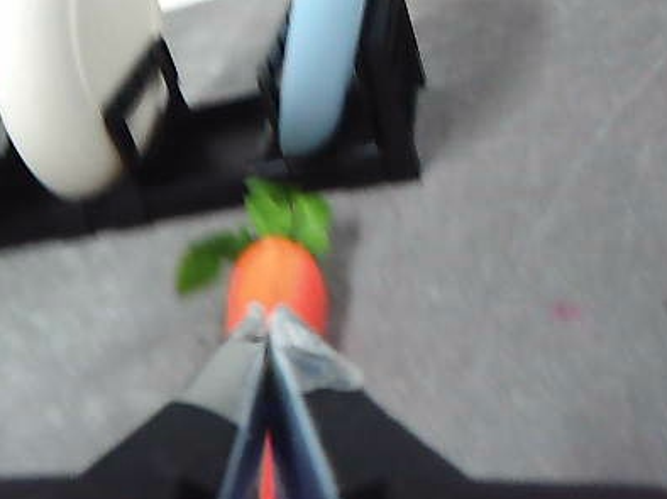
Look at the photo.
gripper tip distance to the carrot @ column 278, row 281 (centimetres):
18
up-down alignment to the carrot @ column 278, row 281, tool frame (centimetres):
down: 8
